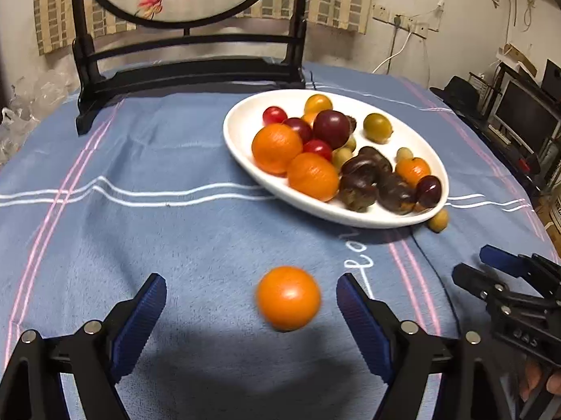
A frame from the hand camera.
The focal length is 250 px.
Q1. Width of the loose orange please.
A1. 1.4 in

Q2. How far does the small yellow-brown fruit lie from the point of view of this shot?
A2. 7.5 in

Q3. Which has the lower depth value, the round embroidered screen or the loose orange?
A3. the loose orange

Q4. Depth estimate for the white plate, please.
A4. 10.1 in

